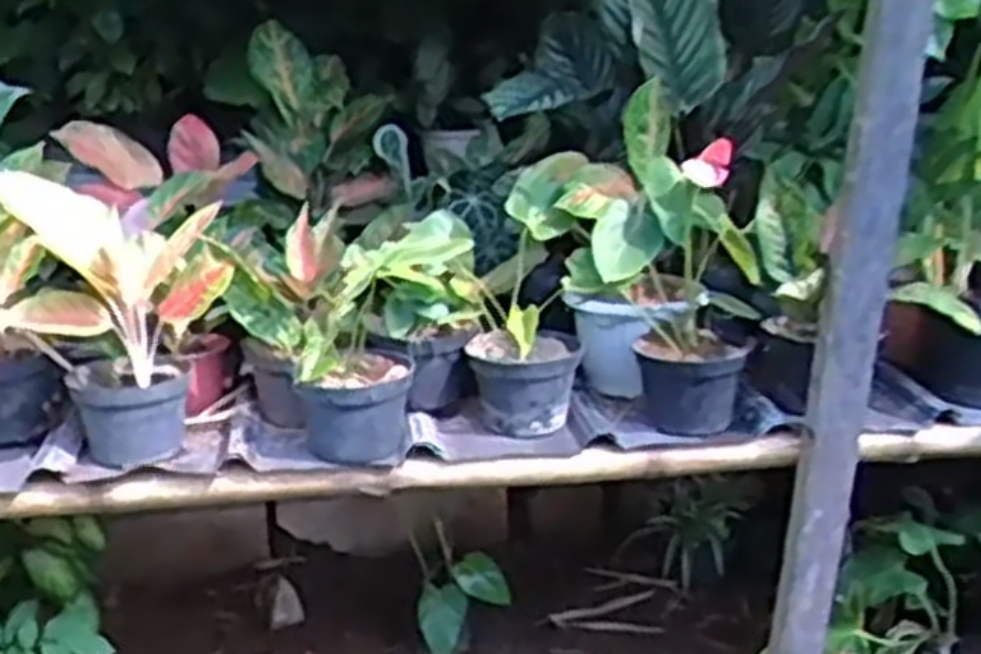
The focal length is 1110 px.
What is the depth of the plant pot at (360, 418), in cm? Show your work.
Opposite edges: (295, 389), (410, 389)
Real span ≈ 16.5 cm
Span in pixels = 410 − 295 = 115 px
Distance from the camera = focal length × real span / span in pixels = 1110 × 16.5 / 115 = 159.3 cm
